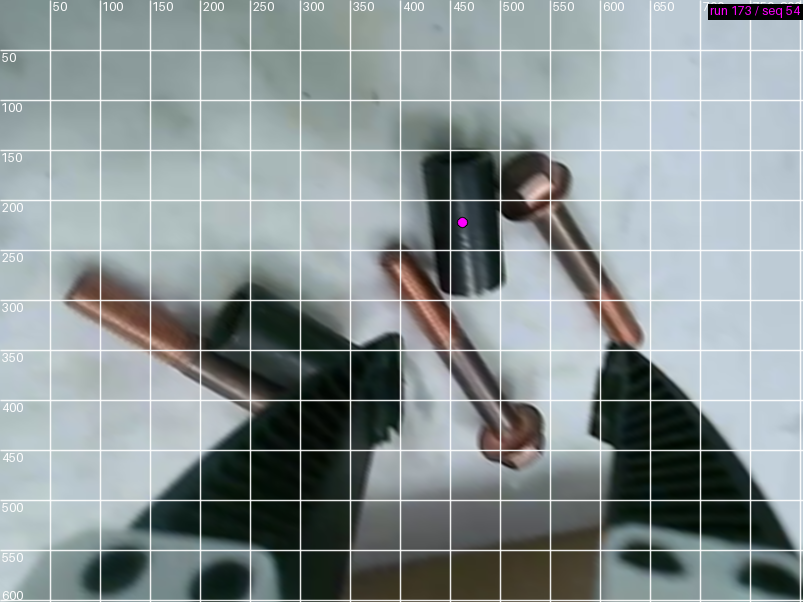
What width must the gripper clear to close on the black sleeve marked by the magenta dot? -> 1.7 centimeters
